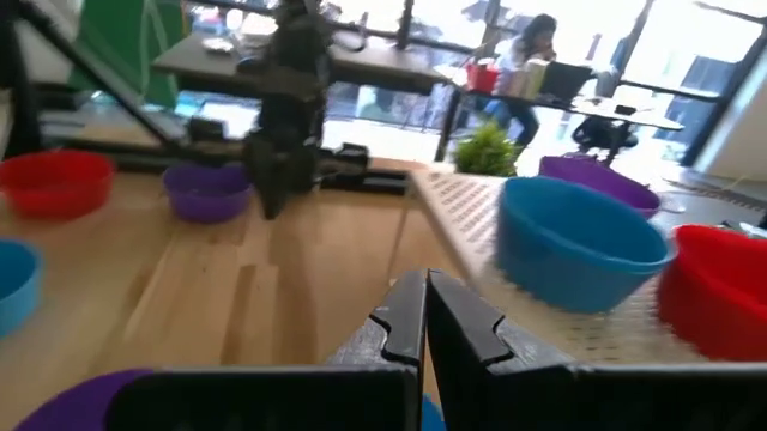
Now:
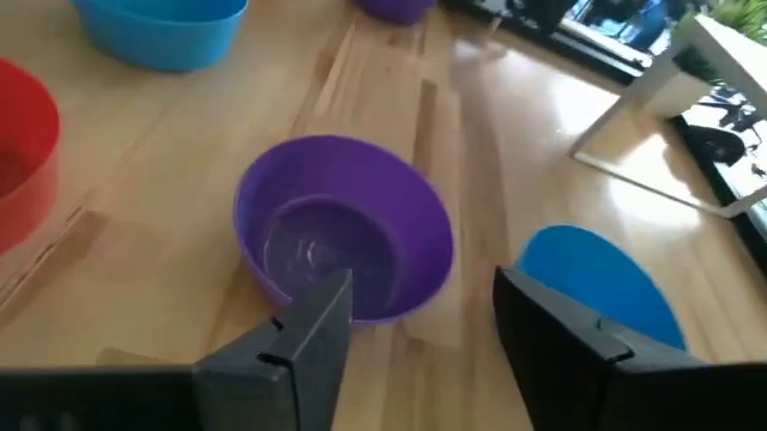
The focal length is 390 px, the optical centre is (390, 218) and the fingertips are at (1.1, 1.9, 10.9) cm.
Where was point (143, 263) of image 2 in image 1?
out of view
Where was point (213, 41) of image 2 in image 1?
[9, 312]
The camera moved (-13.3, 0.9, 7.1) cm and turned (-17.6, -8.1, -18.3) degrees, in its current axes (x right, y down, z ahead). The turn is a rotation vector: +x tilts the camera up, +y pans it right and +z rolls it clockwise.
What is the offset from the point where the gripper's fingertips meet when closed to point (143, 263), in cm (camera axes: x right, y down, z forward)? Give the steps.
Match in image 1: out of view, so can't triangulate
Estimated depth ≈ 19.7 cm
Right of the camera ≈ -12.7 cm
Down from the camera ≈ 2.3 cm
Offset = (right, down, depth) − fingertips = (-12.7, 2.3, 19.7) − (1.1, 1.9, 10.9) = (-13.8, 0.4, 8.8) cm
Is that point where the fingertips would close? no
